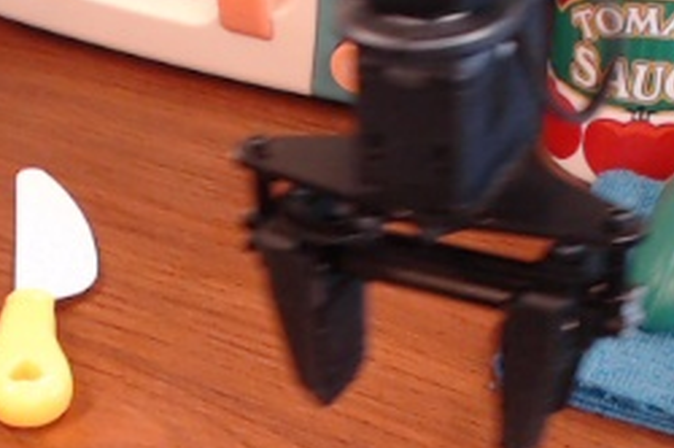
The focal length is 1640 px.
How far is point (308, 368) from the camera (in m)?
0.419
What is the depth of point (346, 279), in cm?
42.0
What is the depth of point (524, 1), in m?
0.366
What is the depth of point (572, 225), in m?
0.362
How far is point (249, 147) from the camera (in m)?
0.402
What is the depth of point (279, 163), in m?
0.394
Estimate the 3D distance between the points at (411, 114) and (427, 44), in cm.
2.3
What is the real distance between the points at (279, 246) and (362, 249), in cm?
2.0
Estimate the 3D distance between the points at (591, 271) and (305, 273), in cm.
6.9
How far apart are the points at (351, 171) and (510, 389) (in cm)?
6.4
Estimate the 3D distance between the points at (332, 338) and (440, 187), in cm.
6.4
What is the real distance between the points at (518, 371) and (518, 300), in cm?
1.9
